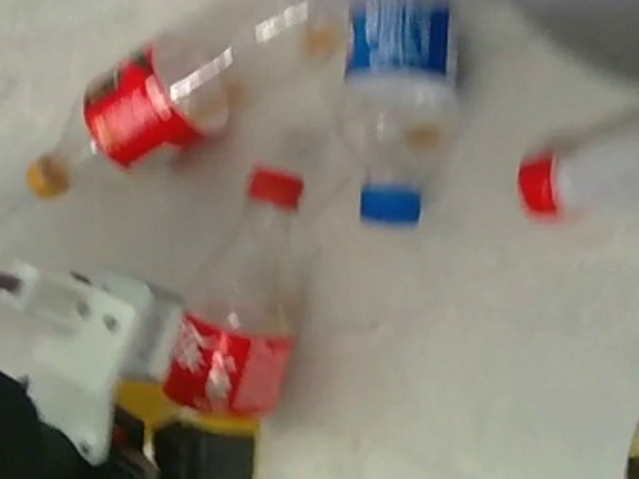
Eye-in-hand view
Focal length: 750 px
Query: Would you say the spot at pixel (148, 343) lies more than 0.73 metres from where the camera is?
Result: Nope.
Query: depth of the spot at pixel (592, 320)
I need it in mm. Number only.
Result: 355
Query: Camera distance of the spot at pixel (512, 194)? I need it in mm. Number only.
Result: 381
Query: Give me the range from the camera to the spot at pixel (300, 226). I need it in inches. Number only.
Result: 17.5
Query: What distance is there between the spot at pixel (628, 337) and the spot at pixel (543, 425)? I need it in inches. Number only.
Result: 2.2
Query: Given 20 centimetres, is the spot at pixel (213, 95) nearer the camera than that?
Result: Nope.
